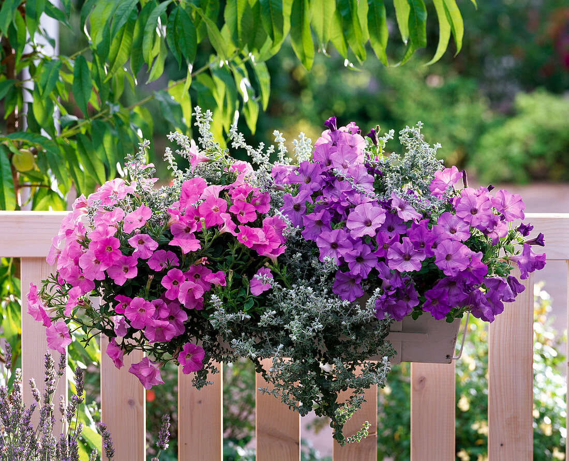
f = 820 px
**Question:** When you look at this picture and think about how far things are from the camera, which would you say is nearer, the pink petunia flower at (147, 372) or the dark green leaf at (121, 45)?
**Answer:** The pink petunia flower, by the look of it.

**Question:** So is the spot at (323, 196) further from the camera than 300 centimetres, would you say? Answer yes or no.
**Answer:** no

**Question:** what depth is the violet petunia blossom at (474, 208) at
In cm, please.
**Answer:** I'd say 131.8 centimetres.

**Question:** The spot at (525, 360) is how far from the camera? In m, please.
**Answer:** Looks like 1.599 metres.

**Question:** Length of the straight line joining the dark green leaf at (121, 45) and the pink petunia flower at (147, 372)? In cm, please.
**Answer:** Best guess: 62.6 centimetres.

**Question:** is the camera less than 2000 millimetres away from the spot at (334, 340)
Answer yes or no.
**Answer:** yes

